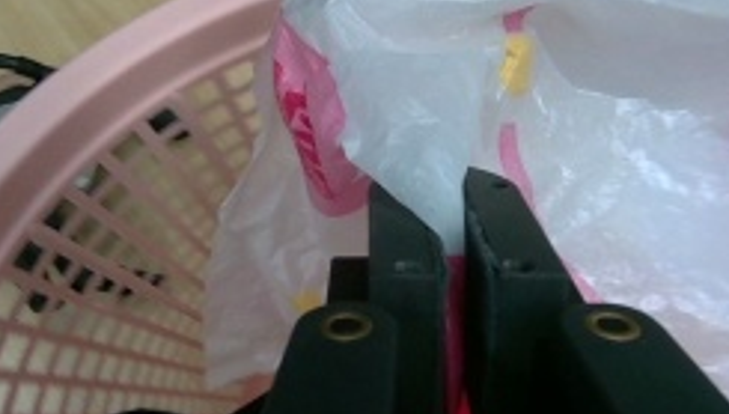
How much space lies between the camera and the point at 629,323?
72 millimetres

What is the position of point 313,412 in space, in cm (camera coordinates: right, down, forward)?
(-0.5, 1.9, 5.9)

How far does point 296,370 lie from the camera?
2.55 inches

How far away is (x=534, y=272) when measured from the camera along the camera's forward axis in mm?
77

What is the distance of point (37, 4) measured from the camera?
0.452 metres

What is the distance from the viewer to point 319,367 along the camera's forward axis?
0.065m

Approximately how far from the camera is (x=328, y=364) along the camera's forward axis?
0.066m

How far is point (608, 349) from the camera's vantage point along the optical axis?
0.067 m

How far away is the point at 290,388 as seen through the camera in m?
0.062

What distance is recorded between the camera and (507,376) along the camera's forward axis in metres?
0.080
